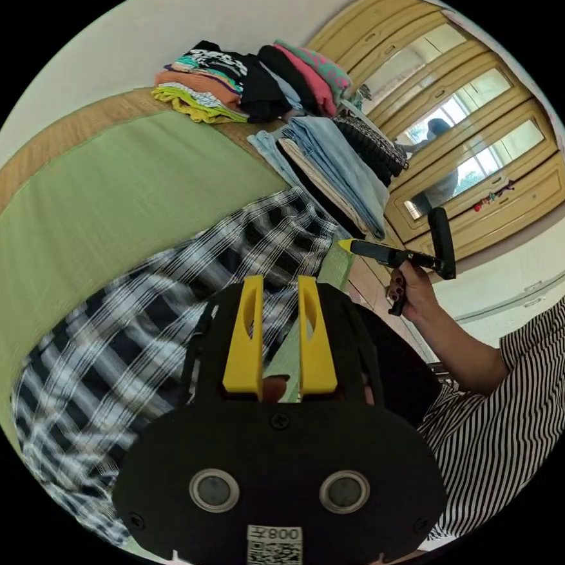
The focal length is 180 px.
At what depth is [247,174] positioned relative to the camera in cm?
40.7

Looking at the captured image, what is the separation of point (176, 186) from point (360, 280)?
153.3cm

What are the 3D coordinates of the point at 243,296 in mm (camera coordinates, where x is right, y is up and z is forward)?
(-22, -8, 101)

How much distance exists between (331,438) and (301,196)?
1.629 ft

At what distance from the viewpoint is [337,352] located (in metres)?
0.07

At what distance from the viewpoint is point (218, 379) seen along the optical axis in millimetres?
63

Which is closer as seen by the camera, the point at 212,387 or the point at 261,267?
the point at 212,387

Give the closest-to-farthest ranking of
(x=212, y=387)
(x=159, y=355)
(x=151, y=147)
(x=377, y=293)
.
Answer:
(x=212, y=387) → (x=159, y=355) → (x=151, y=147) → (x=377, y=293)

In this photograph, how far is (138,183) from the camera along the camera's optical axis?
0.26 m

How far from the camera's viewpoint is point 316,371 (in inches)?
2.63

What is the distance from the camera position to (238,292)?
104mm

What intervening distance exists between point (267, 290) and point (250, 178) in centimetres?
28.9

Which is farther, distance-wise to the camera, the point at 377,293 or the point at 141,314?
the point at 377,293

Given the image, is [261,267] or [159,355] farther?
[261,267]

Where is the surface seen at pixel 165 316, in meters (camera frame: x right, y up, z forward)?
(-0.162, -0.046, 0.218)

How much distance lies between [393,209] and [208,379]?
1484mm

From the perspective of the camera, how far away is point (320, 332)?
0.269 ft

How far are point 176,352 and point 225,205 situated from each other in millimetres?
287

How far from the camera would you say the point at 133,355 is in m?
0.18

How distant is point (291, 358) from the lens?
0.30 meters

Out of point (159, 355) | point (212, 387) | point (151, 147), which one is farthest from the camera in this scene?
point (151, 147)

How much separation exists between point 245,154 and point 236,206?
216mm

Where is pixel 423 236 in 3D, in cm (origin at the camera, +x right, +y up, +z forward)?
(108.0, 35.4, 112.3)
